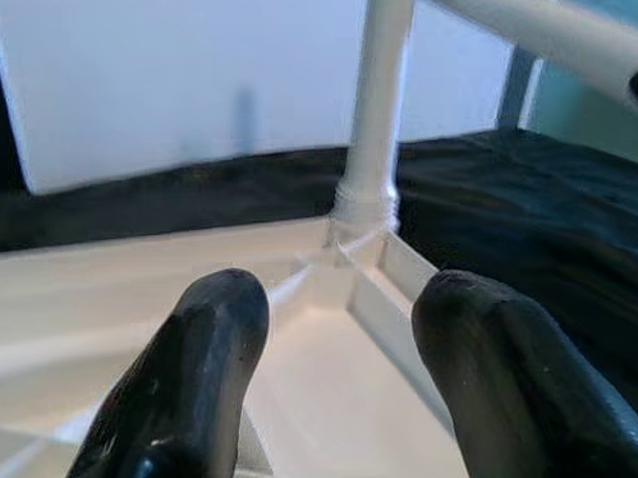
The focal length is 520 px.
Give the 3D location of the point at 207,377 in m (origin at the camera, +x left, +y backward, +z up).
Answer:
(0.014, -0.066, -0.018)

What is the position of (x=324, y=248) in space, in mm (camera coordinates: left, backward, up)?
(-4, -377, -7)

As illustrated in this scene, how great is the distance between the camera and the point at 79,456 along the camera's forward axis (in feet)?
0.200

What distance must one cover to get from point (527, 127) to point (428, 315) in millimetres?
910

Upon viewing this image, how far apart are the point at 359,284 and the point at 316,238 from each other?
5.6 centimetres

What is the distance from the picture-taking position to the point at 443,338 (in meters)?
0.091

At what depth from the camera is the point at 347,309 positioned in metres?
0.333

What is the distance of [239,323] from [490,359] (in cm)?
3.7

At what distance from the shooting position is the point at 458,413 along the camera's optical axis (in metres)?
0.084

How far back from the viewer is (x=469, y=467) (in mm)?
80

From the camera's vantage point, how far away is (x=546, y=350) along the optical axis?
68 mm

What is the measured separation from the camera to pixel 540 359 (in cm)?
6.7

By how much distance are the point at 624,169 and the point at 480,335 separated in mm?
893

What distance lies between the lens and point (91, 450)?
0.061 m

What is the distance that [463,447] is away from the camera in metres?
0.082

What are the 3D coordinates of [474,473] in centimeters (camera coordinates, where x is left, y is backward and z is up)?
(-2.4, -7.8, -3.6)
